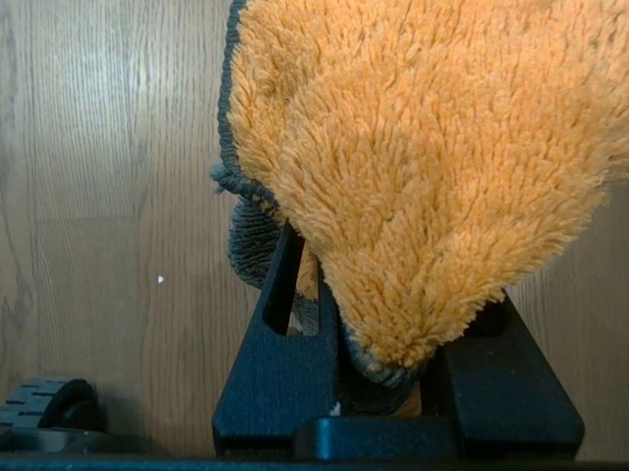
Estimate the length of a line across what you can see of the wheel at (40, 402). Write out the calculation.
Actual size: about 10.6 cm
Edges: (6, 401), (100, 406)
Size in pixels = sqrt((100 - 6)^2 + (406 - 401)^2) = 94 px
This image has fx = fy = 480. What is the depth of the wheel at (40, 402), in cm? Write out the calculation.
Depth = focal length * actual size / size in pixels = 480 * 10.6 / 94 = 54.1 cm
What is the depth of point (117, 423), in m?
0.601
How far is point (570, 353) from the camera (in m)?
0.597
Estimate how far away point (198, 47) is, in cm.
63.4
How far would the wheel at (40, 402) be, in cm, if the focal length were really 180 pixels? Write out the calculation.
Depth = focal length * actual size / size in pixels = 180 * 10.6 / 94 = 20.3 cm
